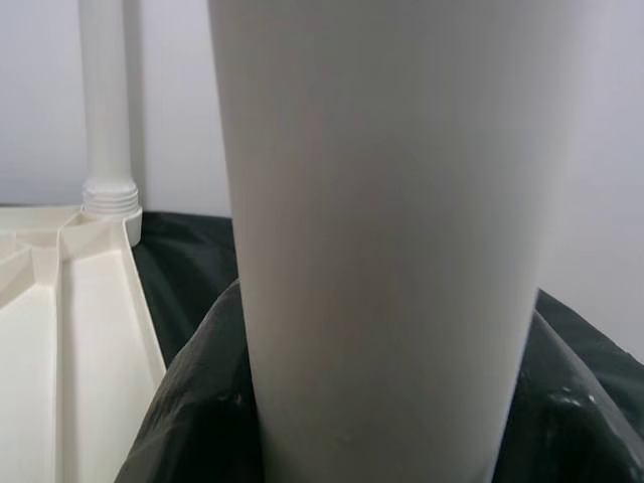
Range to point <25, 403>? approx. 21.7 cm
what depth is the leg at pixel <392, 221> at approx. 5.4 cm
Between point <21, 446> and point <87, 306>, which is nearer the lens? point <21, 446>
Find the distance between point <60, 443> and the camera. approx. 19.9 cm
